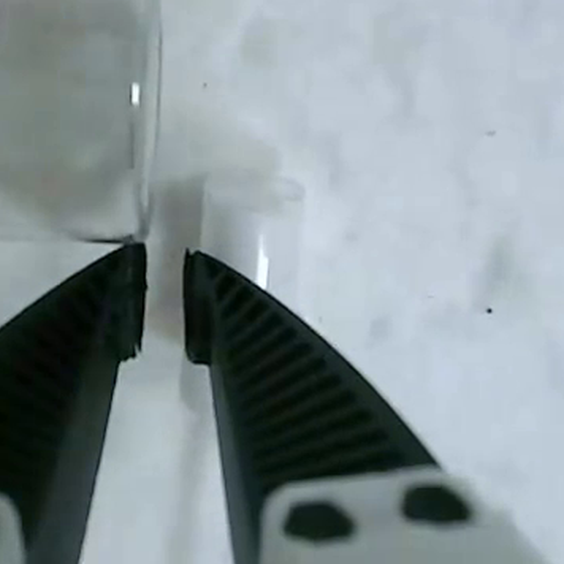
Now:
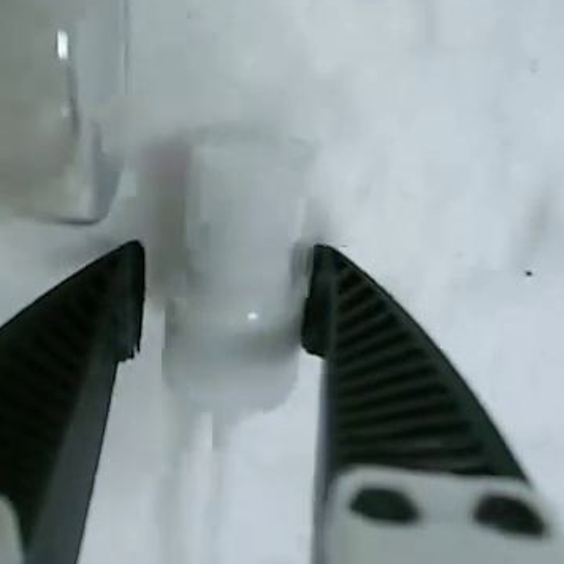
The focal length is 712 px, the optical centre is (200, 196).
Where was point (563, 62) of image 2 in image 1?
[514, 133]
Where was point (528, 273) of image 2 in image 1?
[489, 310]
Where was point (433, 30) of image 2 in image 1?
[408, 104]
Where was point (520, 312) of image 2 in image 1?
[482, 348]
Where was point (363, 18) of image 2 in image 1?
[352, 91]
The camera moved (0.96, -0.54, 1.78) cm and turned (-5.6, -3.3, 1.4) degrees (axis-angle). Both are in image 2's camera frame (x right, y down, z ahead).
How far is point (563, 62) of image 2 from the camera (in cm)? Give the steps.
Match in image 1: (514, 133)
Lens distortion: small
With the camera's turn undone = (514, 133) rotated by (5.6, 3.3, -1.4) degrees = (567, 51)
Shift in y = 51 - 62 = -11 px
Pixels from centre = 51 - 196 = -145 px
Depth = (focal length × move down - pixels from centre × move ahead) / shift = (712 × (-0.54) - (-145) × 1.78) / (-11) = (-384.48 - (-258.1)) / (-11) = -126.38 / (-11) = 11.5 cm
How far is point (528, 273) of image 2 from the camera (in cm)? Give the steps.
Match in image 1: (489, 310)
Lens distortion: small
With the camera's turn undone = (489, 310) rotated by (5.6, 3.3, -1.4) degrees = (537, 234)
Shift in y = 234 - 273 = -39 px
Pixels from centre = 234 - 196 = 38 px
Depth = (focal length × move down - pixels from centre × move ahead) / shift = (712 × (-0.54) - 38 × 1.78) / (-39) = (-384.48 - 67.64) / (-39) = -452.12 / (-39) = 11.6 cm
